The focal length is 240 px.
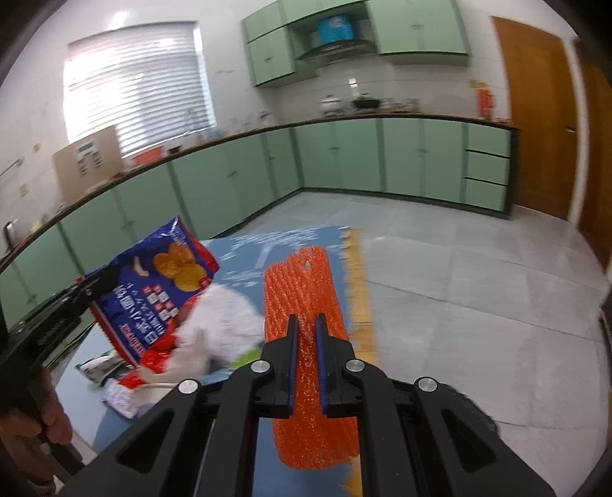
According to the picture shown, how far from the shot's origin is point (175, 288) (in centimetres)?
18.1

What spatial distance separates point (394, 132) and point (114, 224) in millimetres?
2157

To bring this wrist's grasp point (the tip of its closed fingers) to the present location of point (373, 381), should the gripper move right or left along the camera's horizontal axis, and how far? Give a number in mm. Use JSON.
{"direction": "right", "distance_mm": 22}

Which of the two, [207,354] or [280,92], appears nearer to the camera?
[207,354]

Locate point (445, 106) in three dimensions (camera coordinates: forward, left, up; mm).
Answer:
(1585, -1330, 1471)

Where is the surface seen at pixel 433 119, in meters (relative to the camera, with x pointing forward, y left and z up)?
(1.366, -0.978, 1.082)

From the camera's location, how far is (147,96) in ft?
4.339

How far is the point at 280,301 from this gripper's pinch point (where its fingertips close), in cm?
2.8

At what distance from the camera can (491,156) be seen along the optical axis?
1.229m

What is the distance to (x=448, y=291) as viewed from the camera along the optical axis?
951 millimetres

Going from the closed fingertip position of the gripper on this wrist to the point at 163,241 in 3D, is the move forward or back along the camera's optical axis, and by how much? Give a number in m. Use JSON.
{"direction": "forward", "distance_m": 0.049}

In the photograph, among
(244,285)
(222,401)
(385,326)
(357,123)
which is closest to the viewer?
(222,401)

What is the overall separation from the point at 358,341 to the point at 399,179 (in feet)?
6.235

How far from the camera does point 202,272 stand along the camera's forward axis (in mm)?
197

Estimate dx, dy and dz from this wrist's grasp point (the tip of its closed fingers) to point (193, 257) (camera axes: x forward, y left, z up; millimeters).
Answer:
(64, 101, 39)

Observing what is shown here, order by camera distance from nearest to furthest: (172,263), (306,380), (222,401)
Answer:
(222,401) < (306,380) < (172,263)

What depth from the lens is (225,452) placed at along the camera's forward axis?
0.137 feet

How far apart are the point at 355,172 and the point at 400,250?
1.082 m

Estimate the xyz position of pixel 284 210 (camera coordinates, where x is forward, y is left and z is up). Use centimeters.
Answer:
(213.4, 19.5, 46.6)

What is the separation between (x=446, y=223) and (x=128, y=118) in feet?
8.803

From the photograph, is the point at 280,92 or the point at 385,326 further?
the point at 280,92

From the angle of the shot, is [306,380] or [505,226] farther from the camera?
[505,226]

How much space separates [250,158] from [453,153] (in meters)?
1.672

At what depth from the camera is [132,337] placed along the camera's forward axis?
0.483 ft

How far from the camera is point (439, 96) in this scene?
1558 millimetres

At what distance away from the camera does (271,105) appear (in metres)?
2.464

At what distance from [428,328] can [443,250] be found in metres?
0.623
